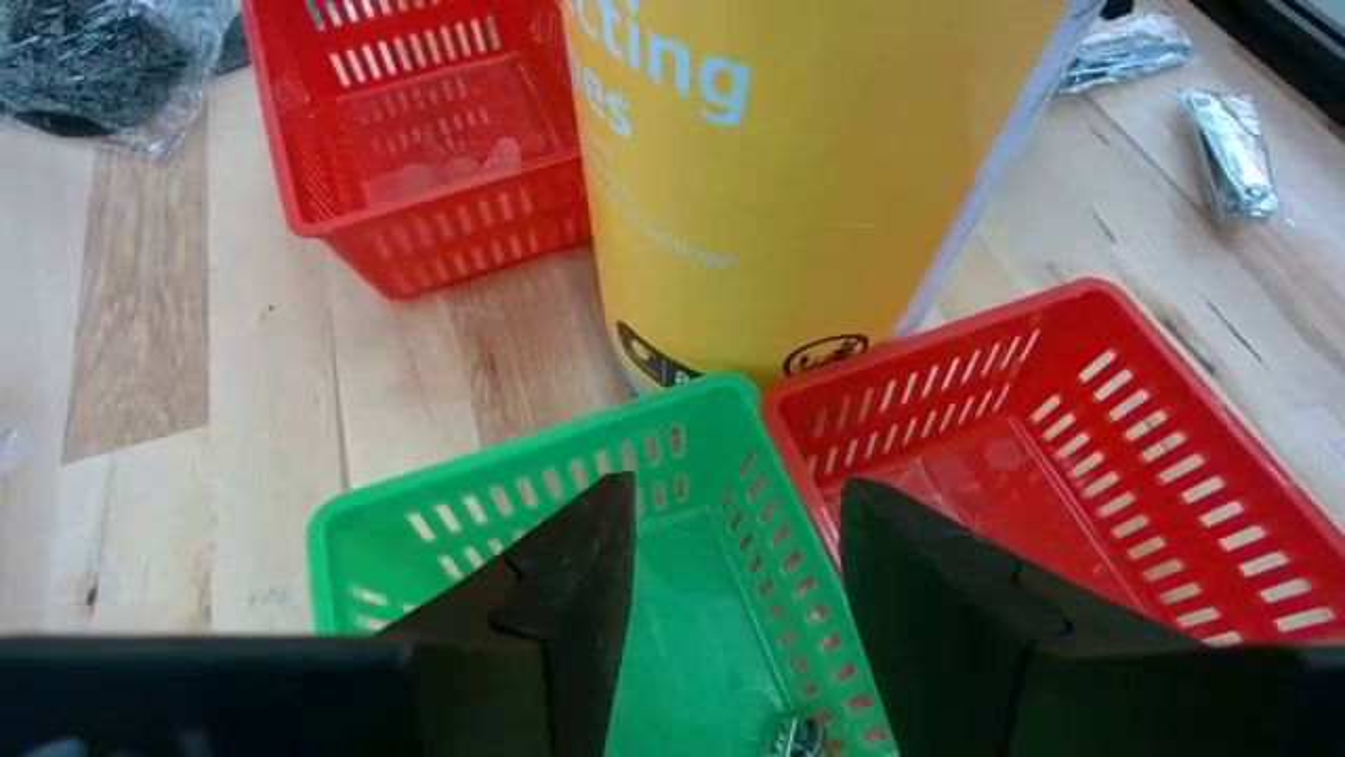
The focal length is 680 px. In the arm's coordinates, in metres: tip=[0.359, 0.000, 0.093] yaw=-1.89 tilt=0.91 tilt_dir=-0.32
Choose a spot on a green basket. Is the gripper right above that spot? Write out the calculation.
Green basket: pixel (745, 655)
Going straight down, the gripper lands at: (710, 631)
Offset right in the image ~ 0.009 m
Offset up in the image ~ -0.006 m
Image right, in the arm's axes = (cos(yaw), sin(yaw)) = (cos(-1.89), sin(-1.89)) = (-0.314, -0.949)
Image up, in the arm's axes = (-sin(yaw), cos(yaw)) = (0.949, -0.314)
Move = offset right * image right + offset up * image up = 0.009 * (-0.314, -0.949) + (-0.006) * (0.949, -0.314) = (-0.009, -0.007) m
Target = tip + move = (0.359, 0.000) + (-0.009, -0.007) = (0.350, -0.007) m
Distance to move = sqrt((-0.009)**2 + (-0.007)**2) = 0.011 m
Lined up (within 0.02 m)? 0.011 < 0.02, so yes
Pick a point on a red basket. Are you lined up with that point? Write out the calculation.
Red basket: pixel (417, 106)
Going straight down, the gripper lands at: (710, 631)
Offset right in the image ~ -0.128 m
Offset up in the image ~ 0.226 m
Image right, in the arm's axes = (cos(yaw), sin(yaw)) = (cos(-1.89), sin(-1.89)) = (-0.314, -0.949)
Image up, in the arm's axes = (-sin(yaw), cos(yaw)) = (0.949, -0.314)
Move = offset right * image right + offset up * image up = -0.128 * (-0.314, -0.949) + 0.226 * (0.949, -0.314) = (0.255, 0.051) m
Target = tip + move = (0.359, 0.000) + (0.255, 0.051) = (0.614, 0.051) m
Distance to move = sqrt(0.255**2 + 0.051**2) = 0.260 m
Lined up (within 0.02 m)? 0.260 >= 0.02, so no
